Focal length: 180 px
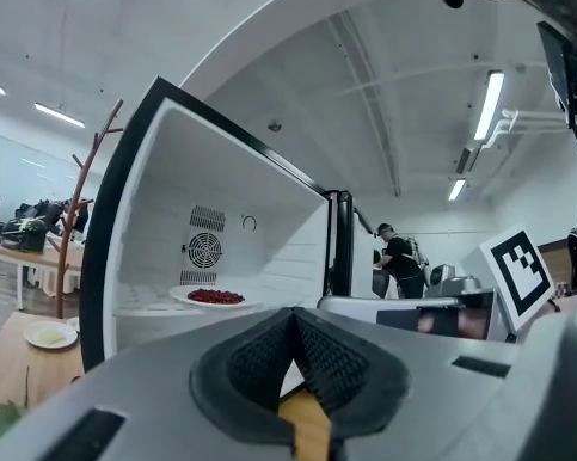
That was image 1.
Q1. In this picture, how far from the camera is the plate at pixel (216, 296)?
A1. 0.26 m

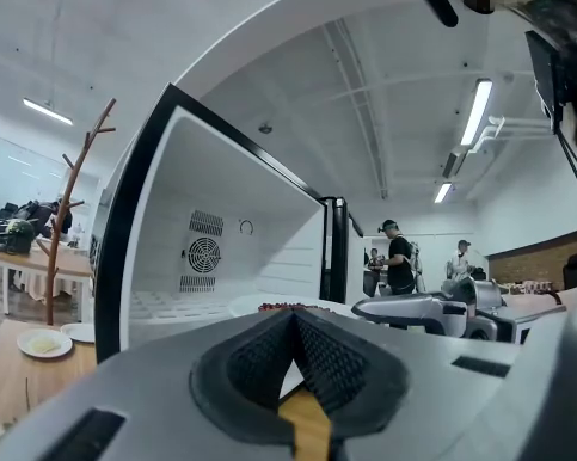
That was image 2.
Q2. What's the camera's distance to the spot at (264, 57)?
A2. 1.72 m

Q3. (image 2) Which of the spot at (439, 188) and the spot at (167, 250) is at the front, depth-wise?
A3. the spot at (167, 250)

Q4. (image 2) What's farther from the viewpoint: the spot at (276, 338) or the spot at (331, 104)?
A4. the spot at (331, 104)

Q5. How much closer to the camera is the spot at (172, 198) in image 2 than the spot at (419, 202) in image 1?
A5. 4.43 m

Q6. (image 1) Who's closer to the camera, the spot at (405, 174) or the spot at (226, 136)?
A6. the spot at (226, 136)

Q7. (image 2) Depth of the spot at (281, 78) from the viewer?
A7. 2.00 m

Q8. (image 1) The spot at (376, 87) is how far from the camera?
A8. 1.99 m

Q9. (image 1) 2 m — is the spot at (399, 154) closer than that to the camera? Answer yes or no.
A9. no

